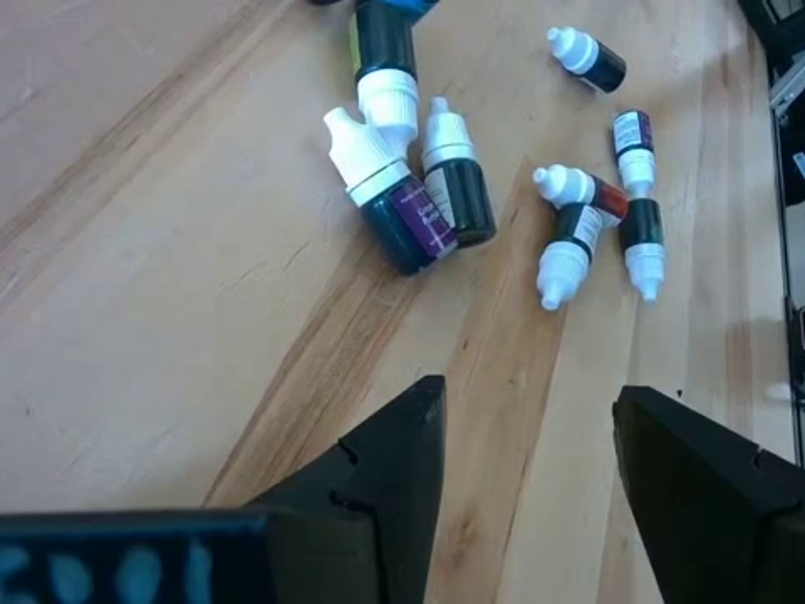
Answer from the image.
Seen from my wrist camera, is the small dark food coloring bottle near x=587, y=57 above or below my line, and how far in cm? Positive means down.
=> -7.3
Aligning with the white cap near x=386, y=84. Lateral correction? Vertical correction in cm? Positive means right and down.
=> -3.3, -6.1
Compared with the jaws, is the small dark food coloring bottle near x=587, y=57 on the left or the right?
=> right
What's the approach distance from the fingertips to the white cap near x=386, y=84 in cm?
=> 3.9
